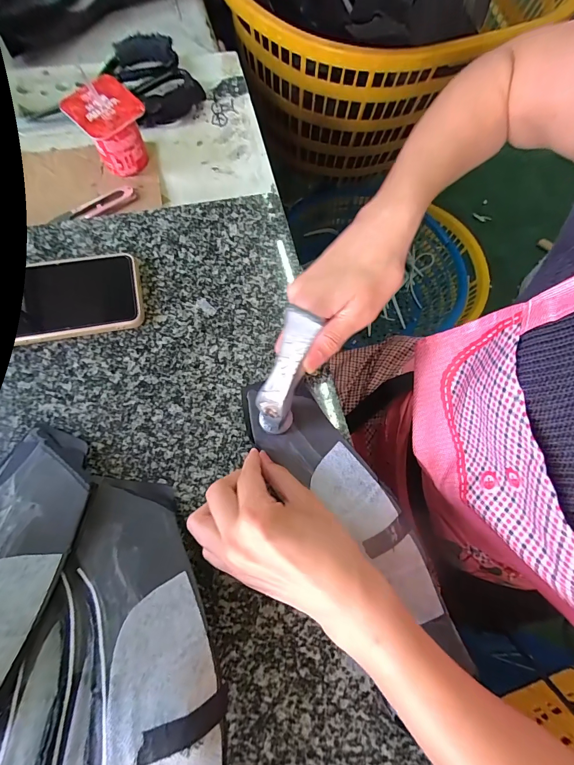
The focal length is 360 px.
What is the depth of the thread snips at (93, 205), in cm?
38.3
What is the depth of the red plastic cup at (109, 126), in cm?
37.6
